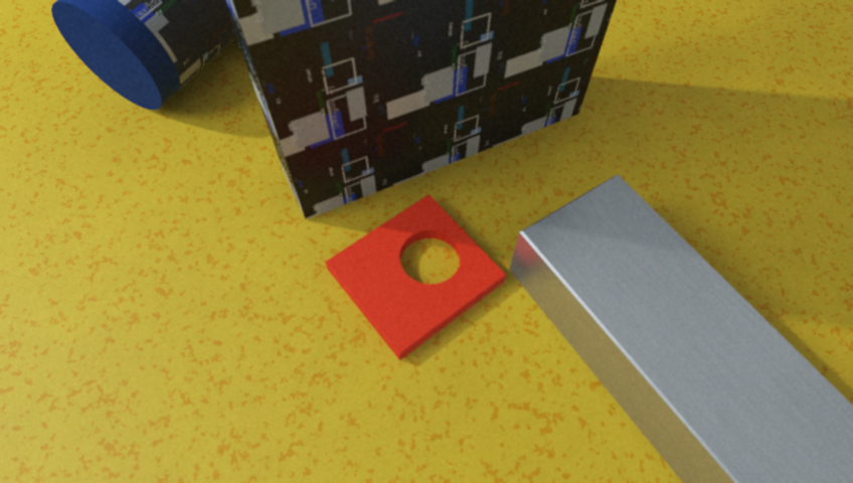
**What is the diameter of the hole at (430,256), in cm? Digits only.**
3

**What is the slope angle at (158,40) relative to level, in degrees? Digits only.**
63

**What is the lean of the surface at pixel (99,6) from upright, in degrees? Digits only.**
75

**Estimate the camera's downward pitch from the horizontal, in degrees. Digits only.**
60

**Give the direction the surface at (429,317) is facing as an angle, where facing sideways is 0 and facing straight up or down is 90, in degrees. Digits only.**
90

